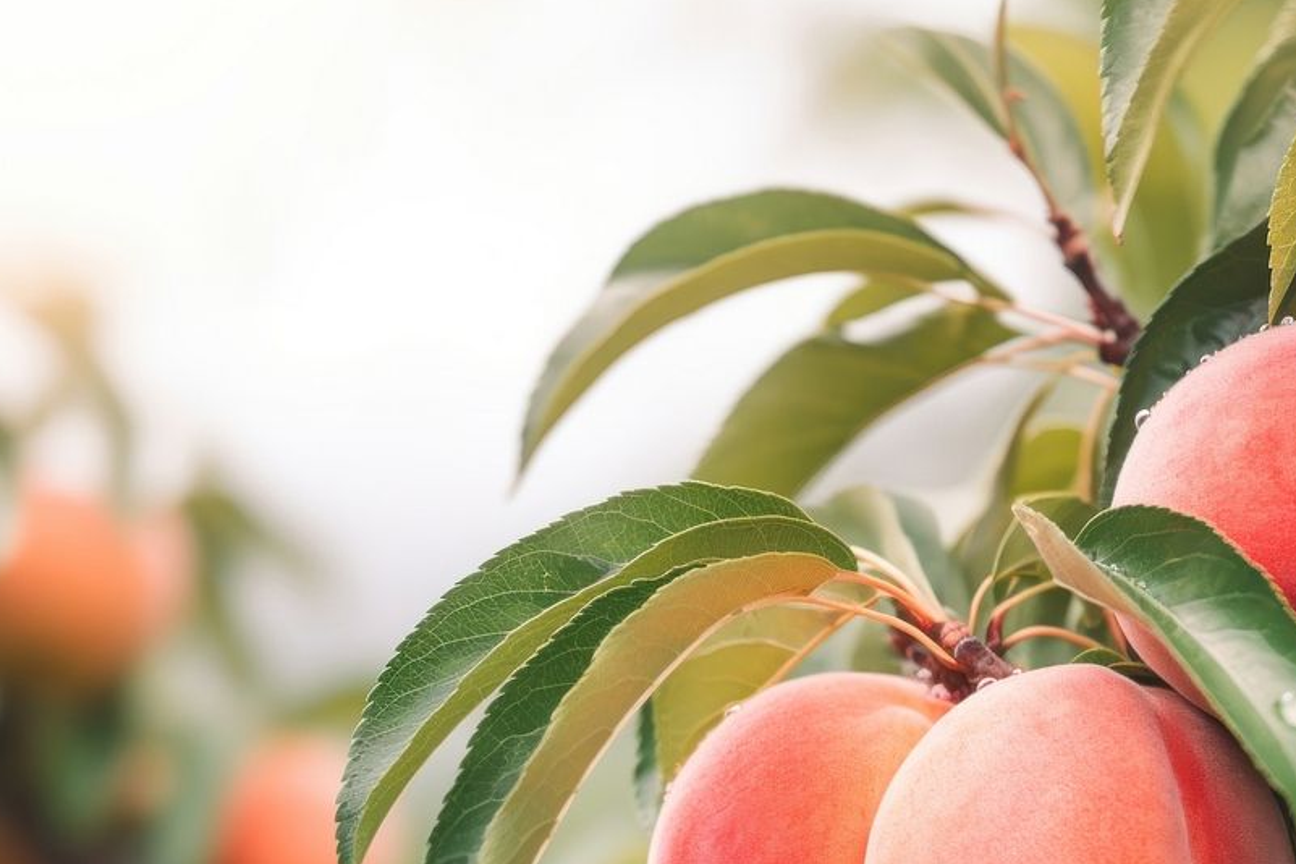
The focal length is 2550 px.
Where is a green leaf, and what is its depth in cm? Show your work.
Position in the image: (528, 618)
Opposite edges: (338, 793), (751, 492)
Apparent size = √((751 − 338)² + (793 − 492)²) = 511 px
Actual size ≈ 8.1 cm
Depth = focal length × actual size / apparent size = 2550 × 8.1 / 511 = 40.4 cm
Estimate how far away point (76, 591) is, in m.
0.839
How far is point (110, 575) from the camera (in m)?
0.850
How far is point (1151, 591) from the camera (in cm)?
36.5
